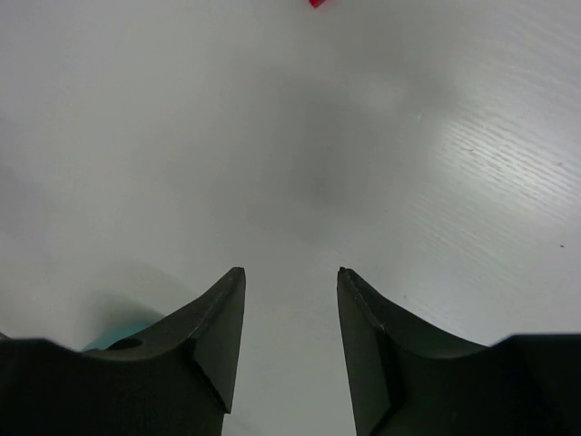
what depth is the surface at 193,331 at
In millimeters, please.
81
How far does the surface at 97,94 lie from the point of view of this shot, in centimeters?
28.4
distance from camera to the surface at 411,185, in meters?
0.238
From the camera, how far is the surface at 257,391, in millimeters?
346
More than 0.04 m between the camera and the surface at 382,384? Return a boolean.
true
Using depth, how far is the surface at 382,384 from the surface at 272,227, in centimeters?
21.2
